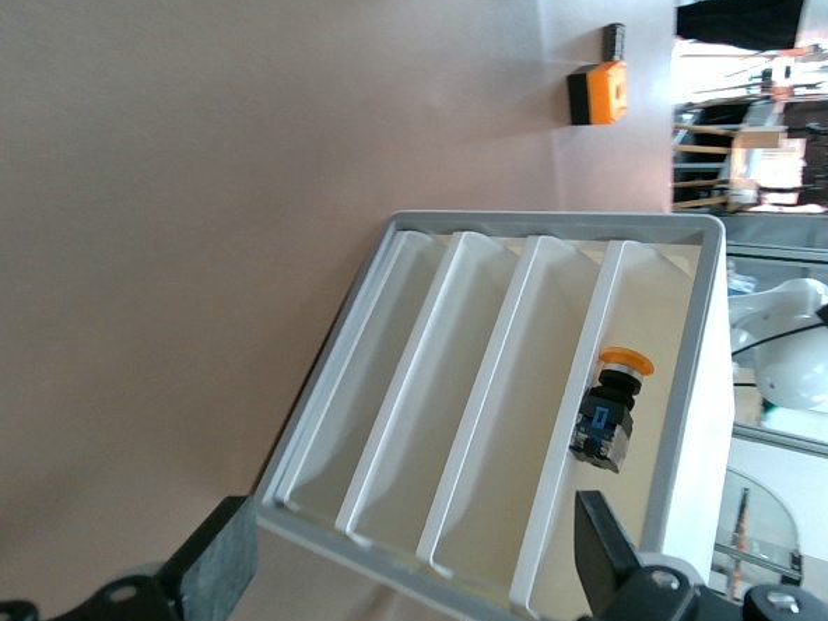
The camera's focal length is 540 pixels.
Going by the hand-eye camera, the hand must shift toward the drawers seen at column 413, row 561 down.
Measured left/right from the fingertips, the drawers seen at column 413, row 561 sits 1.5 centimetres to the left.
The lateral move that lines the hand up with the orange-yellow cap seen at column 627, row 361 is 13.0 centimetres to the right.
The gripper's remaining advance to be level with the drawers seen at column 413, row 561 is 17.1 centimetres.
